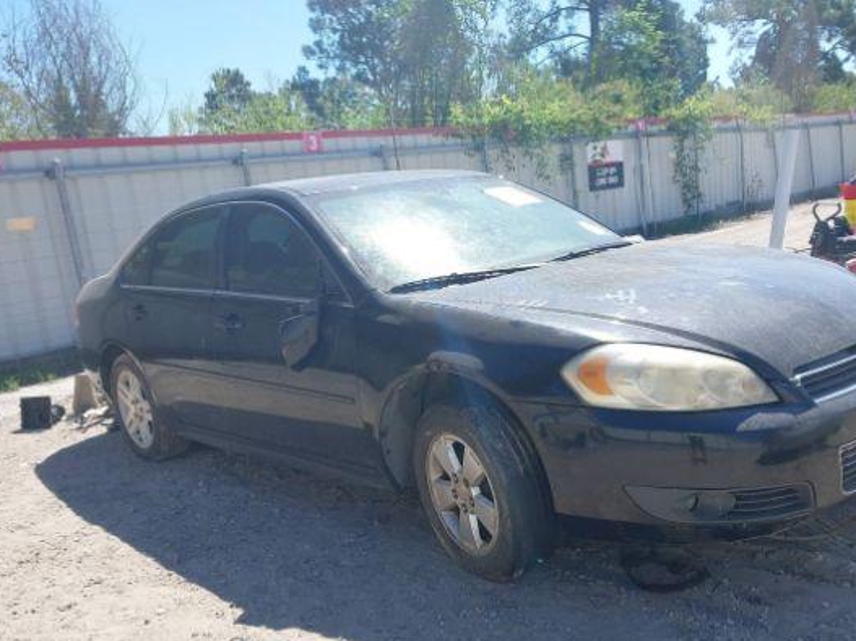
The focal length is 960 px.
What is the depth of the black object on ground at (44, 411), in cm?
734.8
